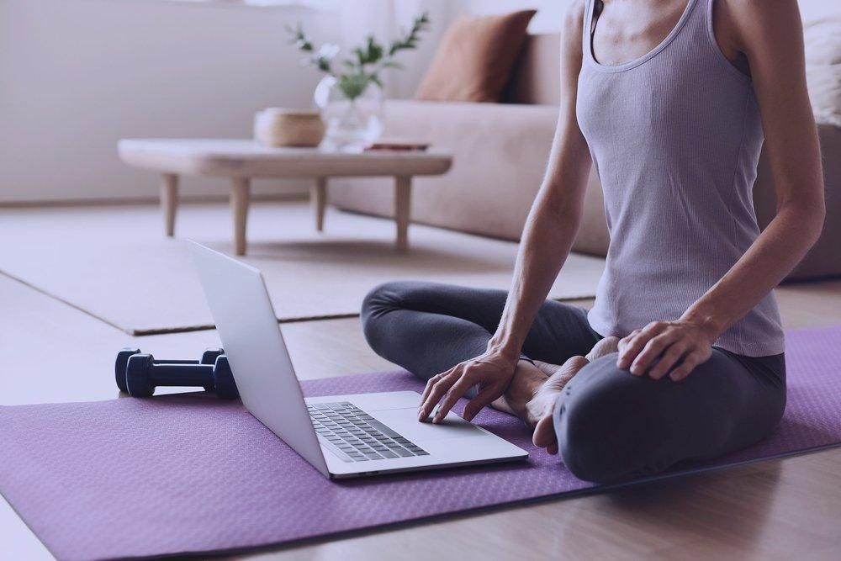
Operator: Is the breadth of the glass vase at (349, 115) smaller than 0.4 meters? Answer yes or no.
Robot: yes
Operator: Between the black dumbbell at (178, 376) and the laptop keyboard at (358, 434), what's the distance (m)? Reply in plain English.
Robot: My estimate is 0.34 meters.
